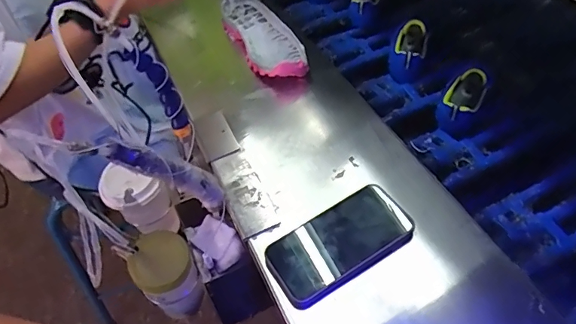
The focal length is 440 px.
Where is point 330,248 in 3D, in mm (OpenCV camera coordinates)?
(49, 98, 505)

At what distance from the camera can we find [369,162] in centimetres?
58.3

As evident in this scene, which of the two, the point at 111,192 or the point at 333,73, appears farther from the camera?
the point at 333,73

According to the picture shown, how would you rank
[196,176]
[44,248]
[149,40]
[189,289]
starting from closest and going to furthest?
1. [196,176]
2. [189,289]
3. [149,40]
4. [44,248]

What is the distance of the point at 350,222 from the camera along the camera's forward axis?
1.684ft

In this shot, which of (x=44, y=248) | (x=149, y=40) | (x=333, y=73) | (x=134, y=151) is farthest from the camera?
(x=44, y=248)

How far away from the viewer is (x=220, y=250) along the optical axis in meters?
0.57

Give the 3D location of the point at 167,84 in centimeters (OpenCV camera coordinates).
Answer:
(-16.3, -10.6, 59.9)

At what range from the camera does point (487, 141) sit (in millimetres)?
640

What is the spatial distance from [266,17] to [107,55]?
11.53 inches

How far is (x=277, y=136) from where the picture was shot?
631 millimetres

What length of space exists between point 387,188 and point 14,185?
1.49m

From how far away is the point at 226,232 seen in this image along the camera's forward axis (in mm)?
570

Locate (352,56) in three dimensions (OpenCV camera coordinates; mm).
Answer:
(117, -192, 804)

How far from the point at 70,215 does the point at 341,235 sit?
73.0 centimetres

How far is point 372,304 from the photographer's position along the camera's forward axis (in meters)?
0.52

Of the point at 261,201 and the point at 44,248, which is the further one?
the point at 44,248

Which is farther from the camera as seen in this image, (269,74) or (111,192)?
(269,74)

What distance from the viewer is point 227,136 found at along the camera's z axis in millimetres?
654

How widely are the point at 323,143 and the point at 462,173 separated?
19.5cm

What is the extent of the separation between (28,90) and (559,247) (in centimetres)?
71.6

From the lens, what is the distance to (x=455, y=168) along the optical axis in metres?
0.62

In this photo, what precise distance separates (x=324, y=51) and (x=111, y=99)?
40.7 centimetres
